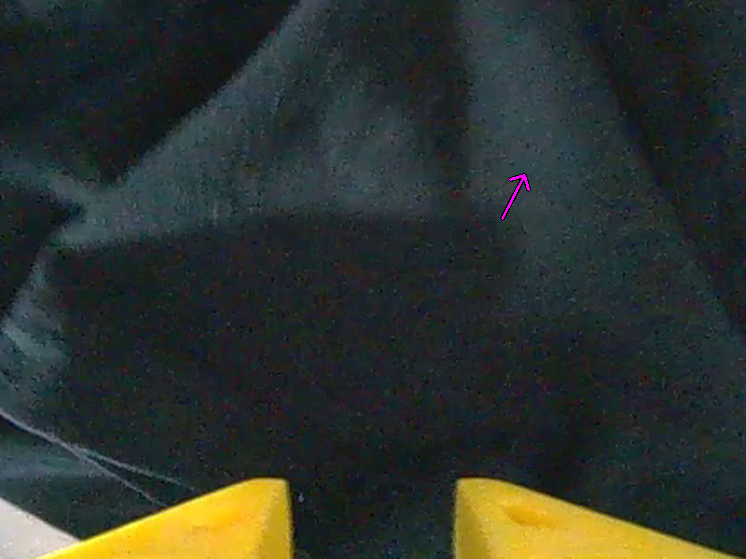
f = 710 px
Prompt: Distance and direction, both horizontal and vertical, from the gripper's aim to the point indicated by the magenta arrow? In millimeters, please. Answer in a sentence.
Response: Shift 32mm to the right and 22mm up.

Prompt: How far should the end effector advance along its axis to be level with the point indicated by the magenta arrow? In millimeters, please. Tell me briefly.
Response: About 69mm along the axis.

